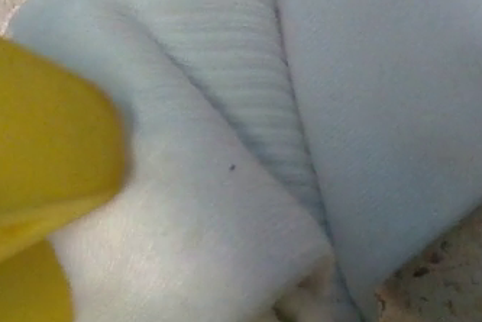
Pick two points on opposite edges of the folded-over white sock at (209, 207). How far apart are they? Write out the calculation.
True size ≈ 3.9 cm
Edges: (57, 250), (313, 178)
Apparent size = √((313 - 57)² + (250 - 178)²) = 266 px
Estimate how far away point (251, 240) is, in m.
0.067
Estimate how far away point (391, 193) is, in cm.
8.8
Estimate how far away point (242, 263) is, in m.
0.065
